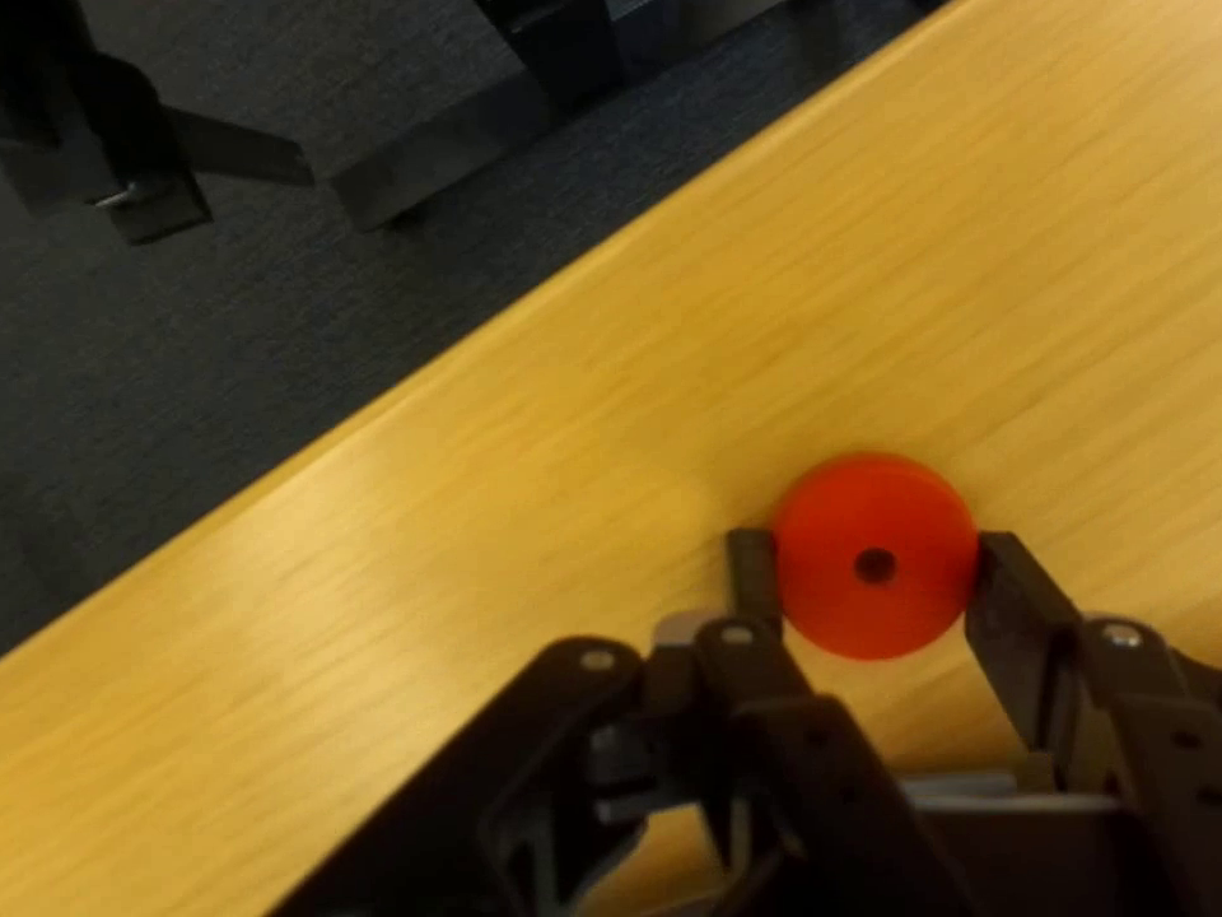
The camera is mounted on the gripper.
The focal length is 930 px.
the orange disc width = 3cm
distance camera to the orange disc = 16cm
